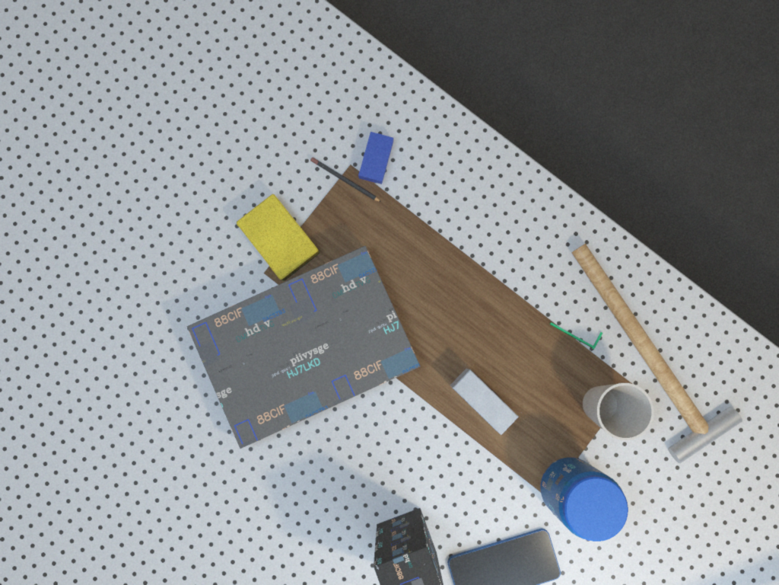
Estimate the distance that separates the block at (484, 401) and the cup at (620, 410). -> Roughly 8.2 in.
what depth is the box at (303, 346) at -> Roughly 40.3 in.
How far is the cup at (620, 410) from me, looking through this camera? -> Roughly 41.3 in.
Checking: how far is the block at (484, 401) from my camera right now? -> Roughly 40.0 in.
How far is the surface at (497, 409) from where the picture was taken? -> Roughly 39.9 in.
